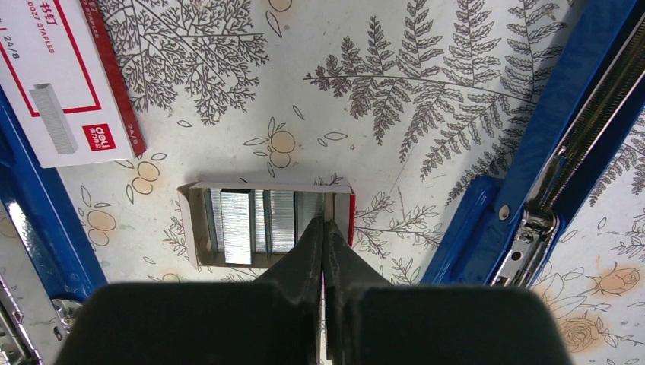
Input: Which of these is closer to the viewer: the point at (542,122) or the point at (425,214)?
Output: The point at (542,122).
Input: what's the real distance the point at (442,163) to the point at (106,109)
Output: 13 cm.
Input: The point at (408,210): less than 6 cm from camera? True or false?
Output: False.
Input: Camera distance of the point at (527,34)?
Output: 12 cm.
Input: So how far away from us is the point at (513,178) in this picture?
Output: 13 cm.
